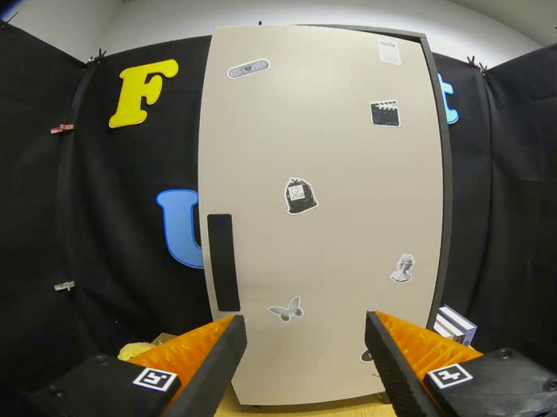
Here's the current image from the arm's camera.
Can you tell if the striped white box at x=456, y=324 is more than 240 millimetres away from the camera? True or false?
true

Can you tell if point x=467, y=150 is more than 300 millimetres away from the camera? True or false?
true

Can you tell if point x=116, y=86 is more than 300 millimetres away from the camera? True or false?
true

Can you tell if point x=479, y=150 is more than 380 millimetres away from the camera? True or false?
true

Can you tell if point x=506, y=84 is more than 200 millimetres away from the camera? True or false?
true

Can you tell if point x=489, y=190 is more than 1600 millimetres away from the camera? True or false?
false

